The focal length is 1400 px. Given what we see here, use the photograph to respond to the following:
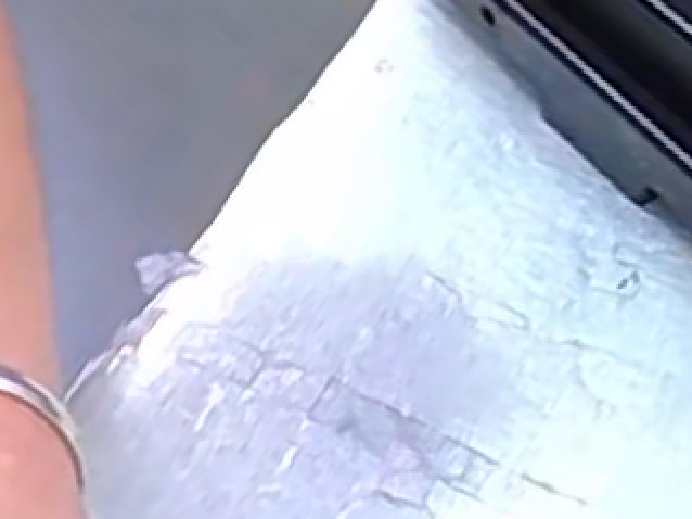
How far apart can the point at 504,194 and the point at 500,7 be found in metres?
0.049

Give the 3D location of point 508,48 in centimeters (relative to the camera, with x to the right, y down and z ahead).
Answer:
(4.1, -5.3, 35.3)

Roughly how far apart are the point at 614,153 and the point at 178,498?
0.134 metres

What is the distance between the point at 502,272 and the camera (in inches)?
12.59

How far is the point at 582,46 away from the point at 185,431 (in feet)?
0.431

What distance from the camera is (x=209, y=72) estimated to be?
1.883 metres

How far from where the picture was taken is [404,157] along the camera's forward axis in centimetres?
34.4

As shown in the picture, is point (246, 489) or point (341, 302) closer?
point (246, 489)

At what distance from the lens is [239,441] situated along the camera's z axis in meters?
0.287

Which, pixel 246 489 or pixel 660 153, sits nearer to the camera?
pixel 246 489

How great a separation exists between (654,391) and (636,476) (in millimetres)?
22

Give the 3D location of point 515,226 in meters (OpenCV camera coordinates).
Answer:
(0.040, -0.008, 0.329)

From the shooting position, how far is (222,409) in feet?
0.958

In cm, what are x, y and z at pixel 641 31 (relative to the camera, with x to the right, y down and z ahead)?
(6.7, -5.1, 31.6)

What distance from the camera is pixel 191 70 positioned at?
74.91 inches

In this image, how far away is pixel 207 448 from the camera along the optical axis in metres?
0.286

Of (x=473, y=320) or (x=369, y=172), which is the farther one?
(x=369, y=172)

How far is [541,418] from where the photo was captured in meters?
0.299

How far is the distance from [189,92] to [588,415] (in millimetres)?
1680

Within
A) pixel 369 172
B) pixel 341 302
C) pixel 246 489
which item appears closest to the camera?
pixel 246 489

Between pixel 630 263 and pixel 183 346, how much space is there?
0.106m

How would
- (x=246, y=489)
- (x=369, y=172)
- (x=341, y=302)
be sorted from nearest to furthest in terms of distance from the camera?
(x=246, y=489)
(x=341, y=302)
(x=369, y=172)

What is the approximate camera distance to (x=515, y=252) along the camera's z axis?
0.324 metres
